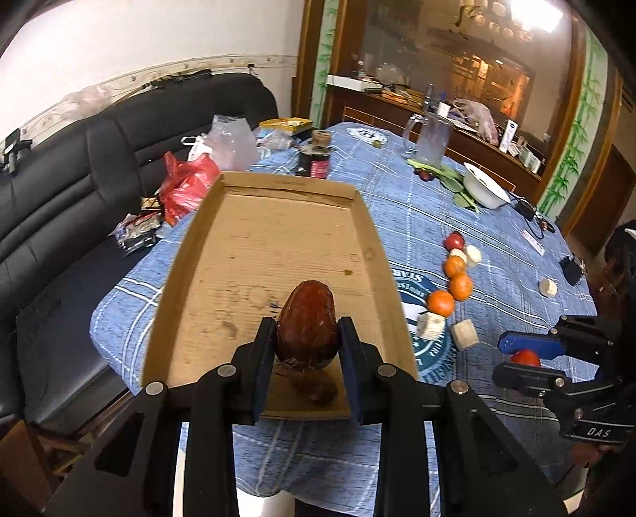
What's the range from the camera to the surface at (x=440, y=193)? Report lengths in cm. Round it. Its depth is about 47 cm.
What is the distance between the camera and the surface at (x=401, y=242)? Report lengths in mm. 334 mm from the camera.
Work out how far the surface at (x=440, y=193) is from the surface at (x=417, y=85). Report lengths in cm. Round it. It comes to 102 cm.
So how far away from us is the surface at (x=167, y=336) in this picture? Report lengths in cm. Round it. Looks like 17 cm.
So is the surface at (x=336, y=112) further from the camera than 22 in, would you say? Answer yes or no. yes
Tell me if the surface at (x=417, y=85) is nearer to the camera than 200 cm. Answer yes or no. yes
